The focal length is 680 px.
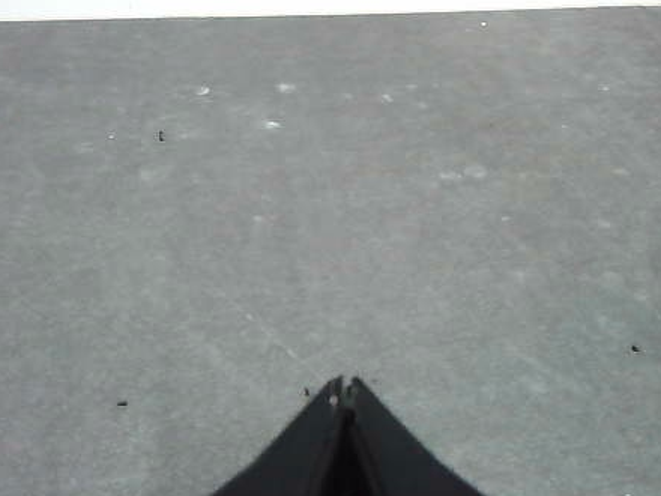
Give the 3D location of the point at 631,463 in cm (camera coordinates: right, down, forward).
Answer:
(11.2, 8.0, 25.0)

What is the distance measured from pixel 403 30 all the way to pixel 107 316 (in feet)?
1.593

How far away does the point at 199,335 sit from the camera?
0.306 metres

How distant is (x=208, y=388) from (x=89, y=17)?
21.54 inches

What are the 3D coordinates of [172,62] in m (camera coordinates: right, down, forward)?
(-0.138, -0.162, 0.604)

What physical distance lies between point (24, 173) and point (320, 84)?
0.800ft

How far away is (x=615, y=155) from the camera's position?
46.6cm

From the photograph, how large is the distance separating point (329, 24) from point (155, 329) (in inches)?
19.13

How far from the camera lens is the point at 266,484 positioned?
89 millimetres

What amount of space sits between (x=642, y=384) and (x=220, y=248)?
21.4 centimetres

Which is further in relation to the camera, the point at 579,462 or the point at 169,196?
the point at 169,196

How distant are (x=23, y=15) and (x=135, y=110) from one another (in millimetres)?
267

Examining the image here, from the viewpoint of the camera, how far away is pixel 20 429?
0.856 ft

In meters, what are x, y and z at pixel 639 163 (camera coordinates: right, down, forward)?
(0.207, -0.057, 0.456)

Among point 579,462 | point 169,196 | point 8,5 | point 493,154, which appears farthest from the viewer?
point 8,5

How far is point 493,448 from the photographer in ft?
0.836

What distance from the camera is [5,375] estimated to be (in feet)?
0.935

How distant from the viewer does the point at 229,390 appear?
0.279 metres

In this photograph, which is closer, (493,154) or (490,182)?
(490,182)

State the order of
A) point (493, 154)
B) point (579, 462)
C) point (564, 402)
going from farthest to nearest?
point (493, 154)
point (564, 402)
point (579, 462)

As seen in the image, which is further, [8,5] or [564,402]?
[8,5]

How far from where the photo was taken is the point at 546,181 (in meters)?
0.433

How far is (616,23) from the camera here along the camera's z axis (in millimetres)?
726
